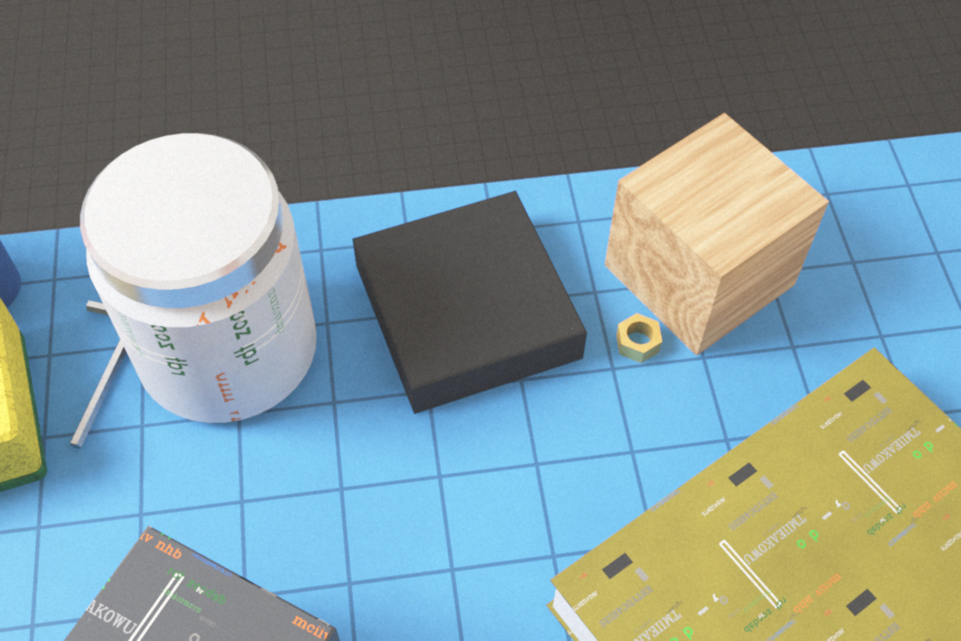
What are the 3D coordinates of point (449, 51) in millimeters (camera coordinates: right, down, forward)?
(-45, -390, 1705)

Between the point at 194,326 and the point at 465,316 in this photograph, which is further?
the point at 465,316

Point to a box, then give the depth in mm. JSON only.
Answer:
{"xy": [468, 301], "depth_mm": 456}

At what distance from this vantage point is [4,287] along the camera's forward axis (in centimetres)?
47.0

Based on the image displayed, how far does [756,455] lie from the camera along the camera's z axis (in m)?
0.416

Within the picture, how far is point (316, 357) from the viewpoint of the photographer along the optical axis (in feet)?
1.531

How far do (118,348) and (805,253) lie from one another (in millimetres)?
274

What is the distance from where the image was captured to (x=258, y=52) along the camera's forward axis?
5.584ft

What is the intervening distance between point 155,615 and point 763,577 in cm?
19.5

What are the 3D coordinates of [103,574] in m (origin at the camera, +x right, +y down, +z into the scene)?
(-0.134, 0.090, 0.418)

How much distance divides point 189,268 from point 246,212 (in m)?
0.028

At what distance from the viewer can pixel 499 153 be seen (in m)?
1.602

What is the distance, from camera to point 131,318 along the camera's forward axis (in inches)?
15.32

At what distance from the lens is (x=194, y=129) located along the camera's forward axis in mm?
1622

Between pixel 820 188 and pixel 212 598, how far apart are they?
1.047 feet

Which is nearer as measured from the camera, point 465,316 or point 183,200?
point 183,200

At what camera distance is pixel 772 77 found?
1.680 metres

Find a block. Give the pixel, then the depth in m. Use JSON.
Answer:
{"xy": [712, 231], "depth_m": 0.431}
